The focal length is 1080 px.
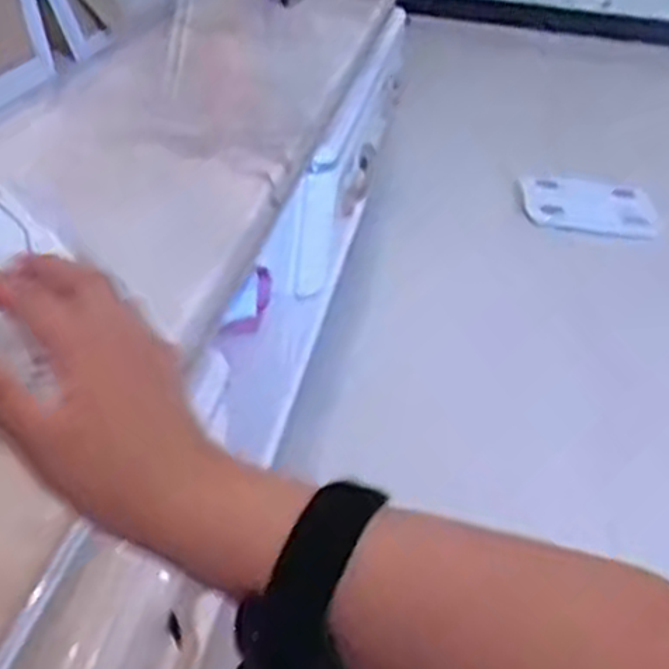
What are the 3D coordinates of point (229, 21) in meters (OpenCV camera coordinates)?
(-0.167, -0.500, 1.691)

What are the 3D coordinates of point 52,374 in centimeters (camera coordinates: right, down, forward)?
(-10.1, 1.4, 38.4)

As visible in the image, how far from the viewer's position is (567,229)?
2.470m

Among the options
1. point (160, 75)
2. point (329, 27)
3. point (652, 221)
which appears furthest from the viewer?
point (652, 221)

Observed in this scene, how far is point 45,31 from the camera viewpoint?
1.124m

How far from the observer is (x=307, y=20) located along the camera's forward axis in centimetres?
154.5

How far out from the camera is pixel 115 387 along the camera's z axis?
386 millimetres

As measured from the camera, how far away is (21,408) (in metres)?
0.377

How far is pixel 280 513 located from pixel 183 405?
0.054 metres

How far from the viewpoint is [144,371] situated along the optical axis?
39.0cm

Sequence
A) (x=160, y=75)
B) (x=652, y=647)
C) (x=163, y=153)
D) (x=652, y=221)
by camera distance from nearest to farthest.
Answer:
(x=652, y=647) → (x=163, y=153) → (x=160, y=75) → (x=652, y=221)

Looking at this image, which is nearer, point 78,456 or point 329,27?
point 78,456

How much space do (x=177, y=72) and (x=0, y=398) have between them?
1.412 metres

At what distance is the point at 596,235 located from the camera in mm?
2406

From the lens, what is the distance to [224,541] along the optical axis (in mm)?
369

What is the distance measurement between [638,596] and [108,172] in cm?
58.3

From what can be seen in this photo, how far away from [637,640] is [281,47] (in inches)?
53.71

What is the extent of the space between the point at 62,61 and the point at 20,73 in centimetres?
12.4

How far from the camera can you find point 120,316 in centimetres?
40.3

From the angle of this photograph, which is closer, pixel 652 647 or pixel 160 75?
pixel 652 647

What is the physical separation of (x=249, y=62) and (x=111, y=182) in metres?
0.893

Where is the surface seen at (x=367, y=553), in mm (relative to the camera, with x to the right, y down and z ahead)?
(11, 72, 363)
